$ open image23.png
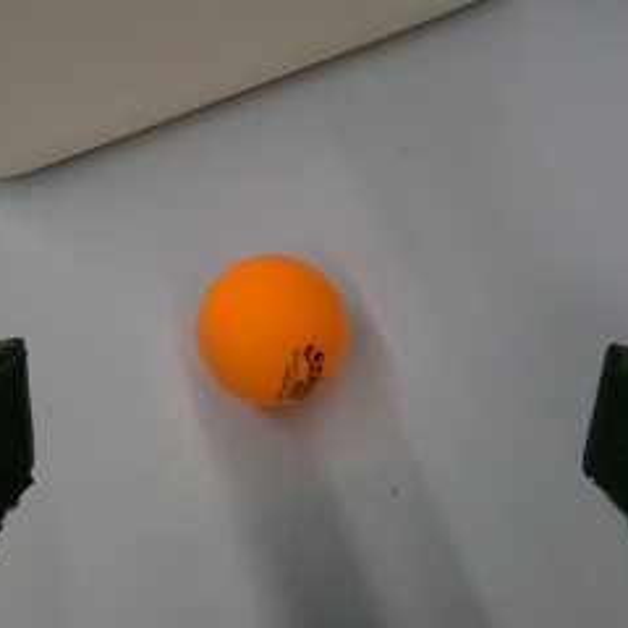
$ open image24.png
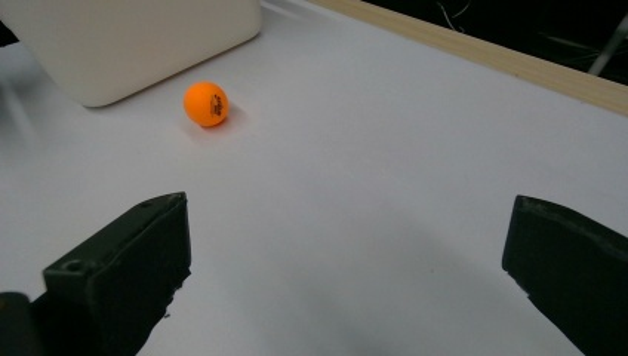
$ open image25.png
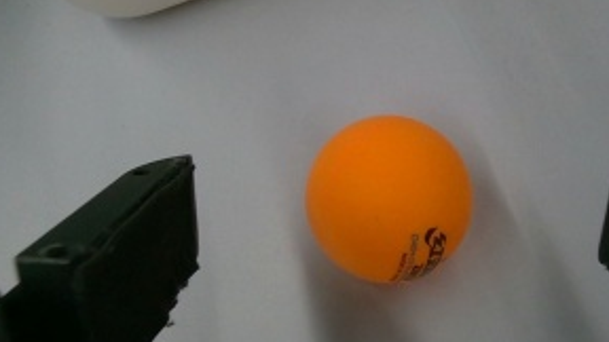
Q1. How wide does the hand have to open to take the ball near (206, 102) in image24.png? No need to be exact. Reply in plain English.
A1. Roughly 39 millimeters.

